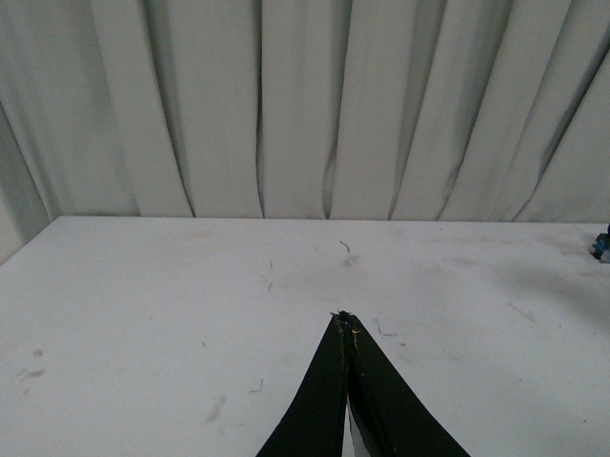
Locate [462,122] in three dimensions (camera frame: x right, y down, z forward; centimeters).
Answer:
(23.6, -16.7, 56.7)

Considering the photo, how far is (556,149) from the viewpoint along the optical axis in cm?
59.2

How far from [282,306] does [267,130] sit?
0.853 feet

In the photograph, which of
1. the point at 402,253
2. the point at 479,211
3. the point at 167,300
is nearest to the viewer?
the point at 167,300

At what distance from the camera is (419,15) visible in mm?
476

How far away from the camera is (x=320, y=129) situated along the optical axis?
568mm

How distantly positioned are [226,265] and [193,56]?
0.290 meters

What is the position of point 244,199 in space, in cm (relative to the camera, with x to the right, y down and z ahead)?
(-10.4, -5.8, 64.9)

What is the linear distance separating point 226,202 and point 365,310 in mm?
310

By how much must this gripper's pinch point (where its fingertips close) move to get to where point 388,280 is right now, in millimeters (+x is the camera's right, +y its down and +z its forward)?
(109, 45, 442)

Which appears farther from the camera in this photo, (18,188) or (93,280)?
(18,188)

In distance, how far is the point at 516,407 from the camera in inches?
14.76

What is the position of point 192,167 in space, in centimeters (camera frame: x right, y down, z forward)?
(-18.1, -10.6, 60.6)

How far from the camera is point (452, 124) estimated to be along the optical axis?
0.564 m

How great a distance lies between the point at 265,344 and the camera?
0.437 meters

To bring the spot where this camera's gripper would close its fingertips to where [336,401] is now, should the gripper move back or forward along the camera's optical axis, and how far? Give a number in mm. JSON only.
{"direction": "back", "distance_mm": 33}

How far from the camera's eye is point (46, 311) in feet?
1.560

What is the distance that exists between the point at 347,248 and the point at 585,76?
1.357 ft

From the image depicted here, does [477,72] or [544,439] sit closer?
[544,439]

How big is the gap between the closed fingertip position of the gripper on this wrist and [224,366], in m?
0.344

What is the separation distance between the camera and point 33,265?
1.830 feet

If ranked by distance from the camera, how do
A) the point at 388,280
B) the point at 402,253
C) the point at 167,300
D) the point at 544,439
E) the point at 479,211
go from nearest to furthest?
the point at 544,439
the point at 167,300
the point at 388,280
the point at 402,253
the point at 479,211

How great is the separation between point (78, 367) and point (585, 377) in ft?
1.791

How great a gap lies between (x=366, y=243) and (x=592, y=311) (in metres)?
0.319

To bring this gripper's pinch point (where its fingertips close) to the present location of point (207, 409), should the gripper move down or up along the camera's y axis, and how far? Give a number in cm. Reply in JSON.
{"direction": "down", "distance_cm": 14.8}

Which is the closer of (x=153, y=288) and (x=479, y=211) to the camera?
(x=153, y=288)

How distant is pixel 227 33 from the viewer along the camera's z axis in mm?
485
